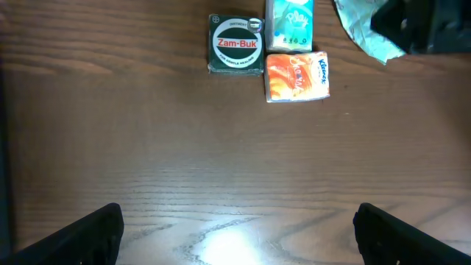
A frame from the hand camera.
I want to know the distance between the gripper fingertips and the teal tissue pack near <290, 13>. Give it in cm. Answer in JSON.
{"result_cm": 25}

